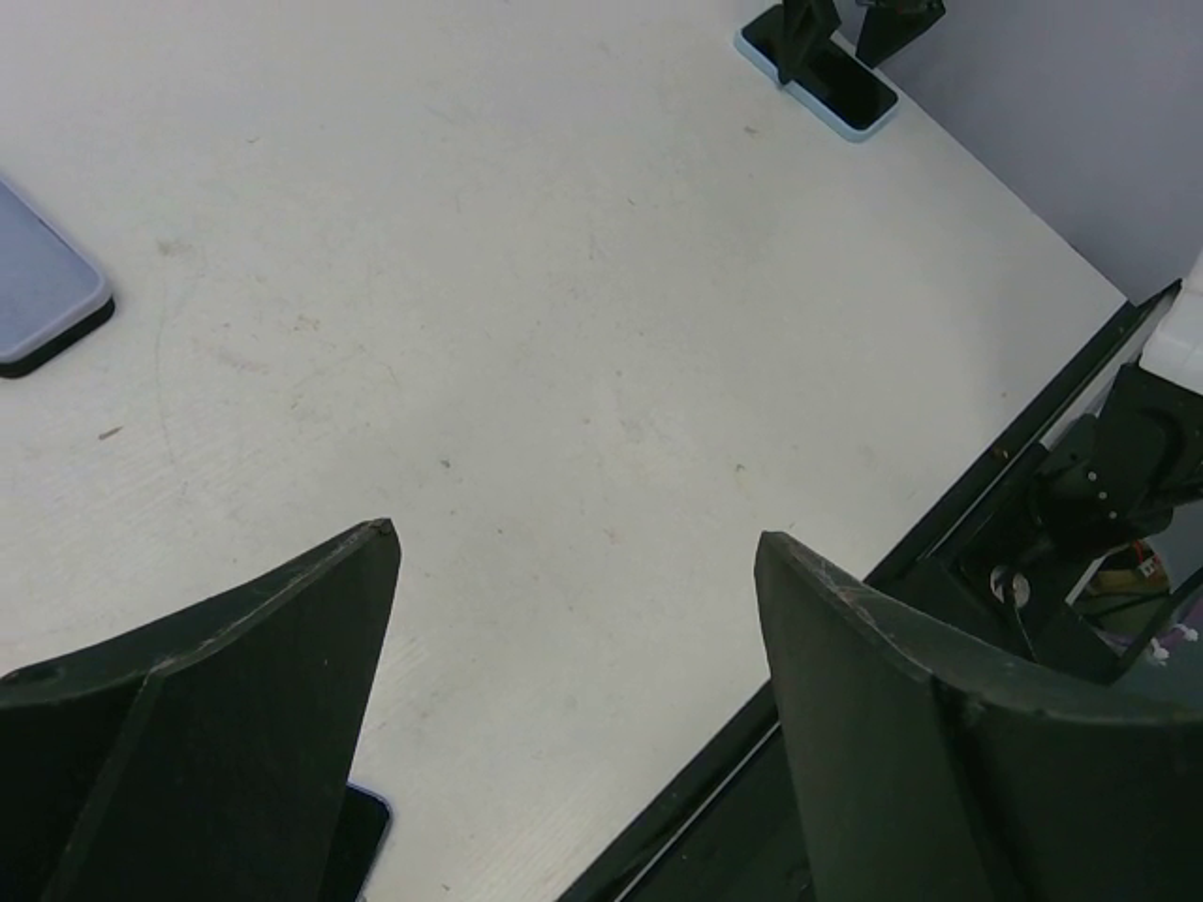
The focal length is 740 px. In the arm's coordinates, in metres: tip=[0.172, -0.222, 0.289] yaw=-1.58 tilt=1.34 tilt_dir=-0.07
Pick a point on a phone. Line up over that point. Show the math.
Phone: at (57, 295)
Going straight down, the gripper lands at: (469, 708)
Offset right in the picture: about -0.251 m
Offset up in the picture: about 0.208 m
Picture right, in the arm's axes = (cos(yaw), sin(yaw)) = (cos(-1.58), sin(-1.58)) = (-0.009, -1.000)
Picture up, in the arm's axes = (-sin(yaw), cos(yaw)) = (1.000, -0.009)
Move = offset right * picture right + offset up * picture up = -0.251 * (-0.009, -1.000) + 0.208 * (1.000, -0.009) = (0.210, 0.249) m
New position = tip + move = (0.172, -0.222) + (0.210, 0.249) = (0.382, 0.027) m
Length of the move = sqrt(0.210^2 + 0.249^2) = 0.326 m
Lined up to begin with (within 0.02 m)? 0.326 >= 0.02, so no
